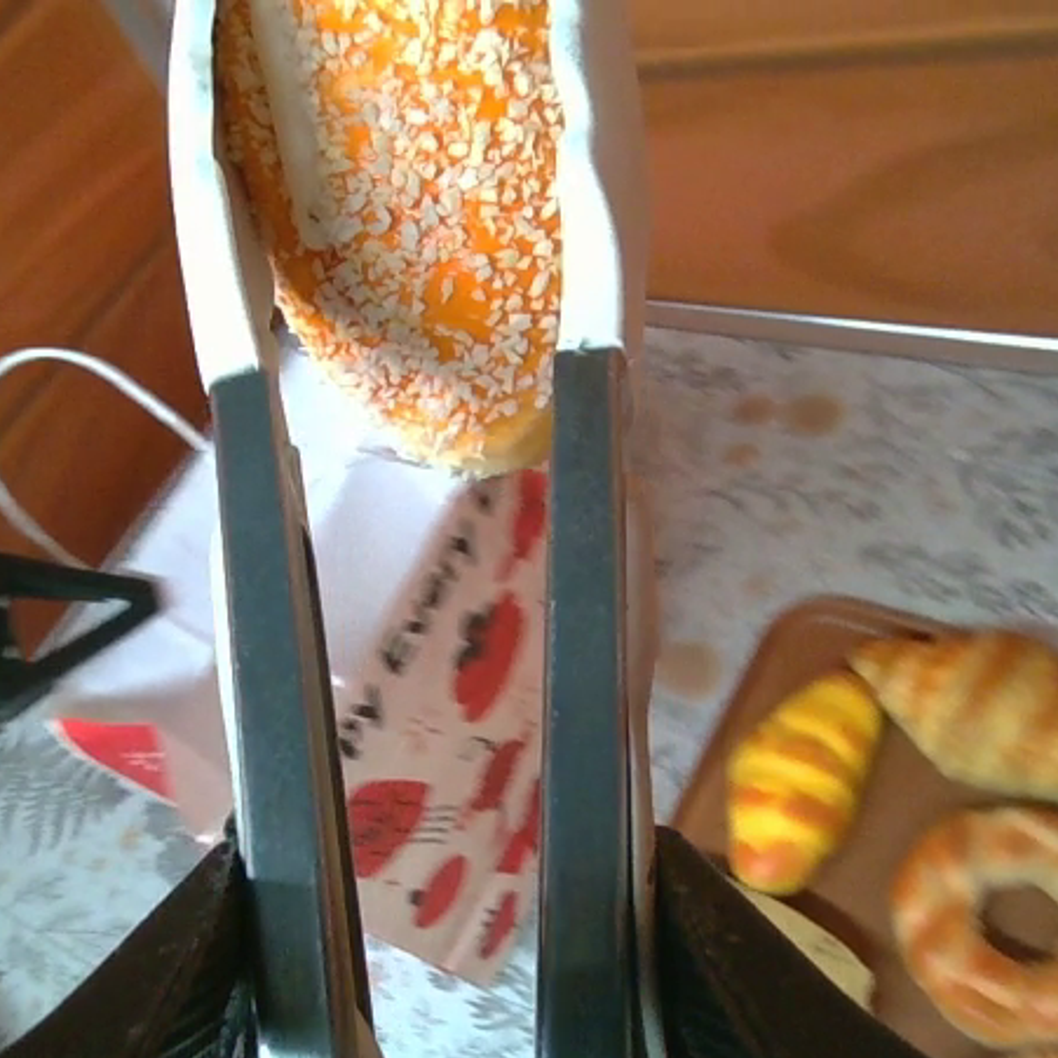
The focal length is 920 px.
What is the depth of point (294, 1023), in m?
0.08
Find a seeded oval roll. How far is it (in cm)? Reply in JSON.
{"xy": [390, 123], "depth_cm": 11.2}
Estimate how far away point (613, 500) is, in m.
0.09
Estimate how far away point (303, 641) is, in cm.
8.9
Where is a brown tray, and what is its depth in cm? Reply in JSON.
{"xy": [808, 643], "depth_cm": 52.2}
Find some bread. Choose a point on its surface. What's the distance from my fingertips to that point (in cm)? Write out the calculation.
Where the fingertips would meet: at (442, 877), depth ≈ 9.6 cm
Bread: at (991, 704), depth ≈ 42.0 cm
Forward = object depth − fingertip depth = 42.0 − 9.6 = 32.4 cm
Right of the fingertips ≈ 26.1 cm
Down from the fingertips ≈ 3.0 cm
Distance = √(forward² + right² + down²) = √(32.4² + 26.1² + 3.0²) = 41.7 cm
